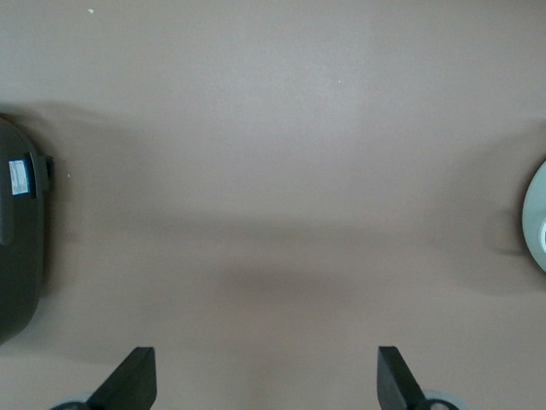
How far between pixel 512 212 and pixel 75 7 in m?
0.722

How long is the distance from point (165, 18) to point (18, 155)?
0.911ft

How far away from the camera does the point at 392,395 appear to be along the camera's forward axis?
0.415 feet

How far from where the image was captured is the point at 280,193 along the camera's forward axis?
58.3 centimetres

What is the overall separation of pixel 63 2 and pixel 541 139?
2.403ft

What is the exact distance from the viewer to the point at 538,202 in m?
0.502

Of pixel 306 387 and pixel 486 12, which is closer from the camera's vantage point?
pixel 486 12

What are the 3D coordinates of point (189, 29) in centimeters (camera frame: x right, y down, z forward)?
(-12.1, -25.5, 55.7)

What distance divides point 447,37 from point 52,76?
585 mm

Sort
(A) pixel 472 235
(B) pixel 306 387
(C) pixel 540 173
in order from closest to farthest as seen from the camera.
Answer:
1. (C) pixel 540 173
2. (A) pixel 472 235
3. (B) pixel 306 387

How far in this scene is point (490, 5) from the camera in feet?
1.719

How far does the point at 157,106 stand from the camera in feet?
1.892

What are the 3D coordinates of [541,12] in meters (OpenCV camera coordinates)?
(0.382, -0.275, 0.521)

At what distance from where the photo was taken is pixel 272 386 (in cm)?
63.1

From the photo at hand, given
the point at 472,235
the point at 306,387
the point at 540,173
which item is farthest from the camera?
the point at 306,387

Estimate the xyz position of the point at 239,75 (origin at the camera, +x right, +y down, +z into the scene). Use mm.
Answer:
(-48, -191, 562)

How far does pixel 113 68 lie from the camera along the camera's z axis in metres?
0.573

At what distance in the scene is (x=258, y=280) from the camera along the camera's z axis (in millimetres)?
606

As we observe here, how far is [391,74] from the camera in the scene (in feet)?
1.794

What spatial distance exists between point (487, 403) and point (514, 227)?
306mm

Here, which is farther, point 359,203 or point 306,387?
point 306,387

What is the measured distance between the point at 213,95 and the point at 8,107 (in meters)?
0.315
